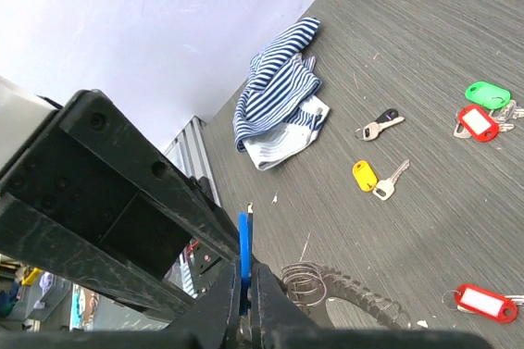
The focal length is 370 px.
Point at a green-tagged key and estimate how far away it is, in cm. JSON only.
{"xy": [486, 94], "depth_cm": 37.1}
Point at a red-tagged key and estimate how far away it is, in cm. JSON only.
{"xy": [474, 298], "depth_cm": 31.4}
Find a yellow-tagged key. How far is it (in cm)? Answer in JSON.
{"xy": [365, 176], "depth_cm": 44.5}
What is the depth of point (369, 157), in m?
0.45
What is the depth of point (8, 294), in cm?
358.5
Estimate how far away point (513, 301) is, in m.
0.30
